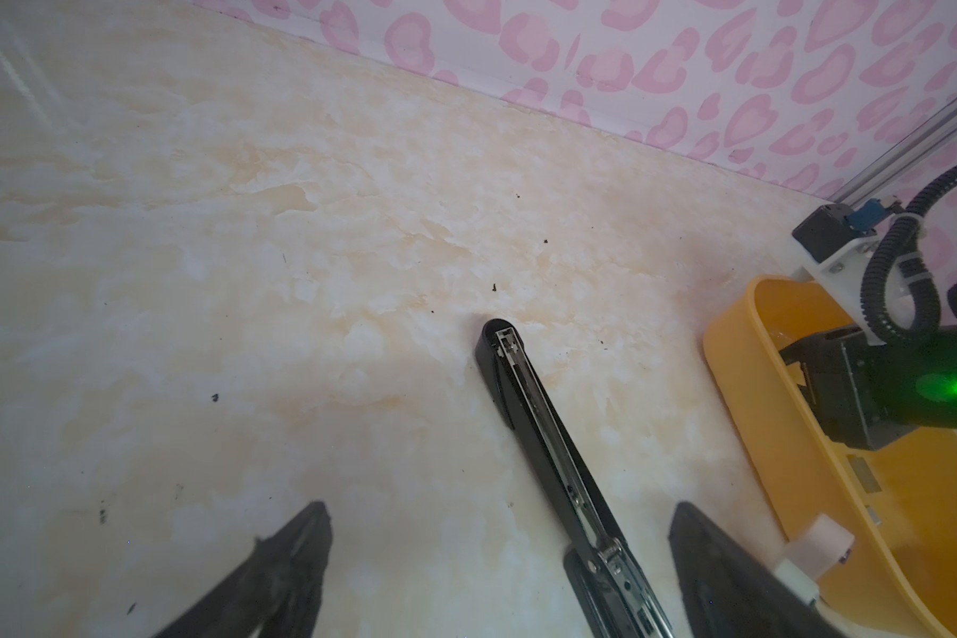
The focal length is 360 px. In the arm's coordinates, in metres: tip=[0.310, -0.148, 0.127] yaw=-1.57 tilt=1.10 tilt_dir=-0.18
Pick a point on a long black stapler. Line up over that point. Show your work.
Long black stapler: at (541, 420)
Where the gripper would land: (419, 553)
Error right in the image ~ 0.063 m
Error up in the image ~ 0.063 m
Image right, in the arm's axes = (cos(yaw), sin(yaw)) = (cos(-1.57), sin(-1.57)) = (0.001, -1.000)
Image up, in the arm's axes = (-sin(yaw), cos(yaw)) = (1.000, 0.001)
Move = error right * image right + error up * image up = 0.063 * (0.001, -1.000) + 0.063 * (1.000, 0.001) = (0.063, -0.063) m
New position = tip + move = (0.310, -0.148) + (0.063, -0.063) = (0.373, -0.211) m
Distance to move = sqrt(0.063**2 + (-0.063)**2) = 0.089 m
Lined up before moving (within 0.02 m)? 0.089 >= 0.02, so no
